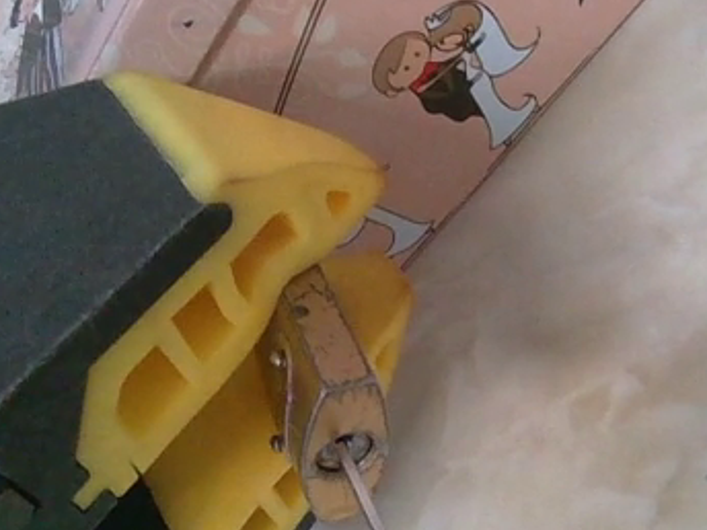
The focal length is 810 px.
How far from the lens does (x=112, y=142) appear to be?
11.3 cm

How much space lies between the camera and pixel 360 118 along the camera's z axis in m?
0.167

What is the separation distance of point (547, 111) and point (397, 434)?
0.080 m

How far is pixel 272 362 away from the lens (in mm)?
123

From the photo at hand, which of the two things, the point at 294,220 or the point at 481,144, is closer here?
the point at 294,220

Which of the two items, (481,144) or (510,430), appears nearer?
(510,430)

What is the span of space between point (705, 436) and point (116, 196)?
96 millimetres

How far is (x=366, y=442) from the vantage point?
0.112 metres

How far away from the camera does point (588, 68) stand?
6.78 inches

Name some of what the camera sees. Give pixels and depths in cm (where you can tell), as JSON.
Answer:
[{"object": "tiny brass-gold padlock", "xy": [325, 383], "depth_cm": 10.6}, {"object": "thin silver key", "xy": [370, 506]}]

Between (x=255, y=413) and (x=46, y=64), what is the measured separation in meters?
0.104

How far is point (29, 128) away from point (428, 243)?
4.03 inches

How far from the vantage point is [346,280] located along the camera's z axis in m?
0.141

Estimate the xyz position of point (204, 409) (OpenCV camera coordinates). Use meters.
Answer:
(-0.024, 0.024, 0.132)

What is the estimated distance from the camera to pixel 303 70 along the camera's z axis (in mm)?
157

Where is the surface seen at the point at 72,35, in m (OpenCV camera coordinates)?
(-0.057, -0.047, 0.175)

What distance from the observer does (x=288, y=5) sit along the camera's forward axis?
0.147 meters

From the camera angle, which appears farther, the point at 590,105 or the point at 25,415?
the point at 590,105
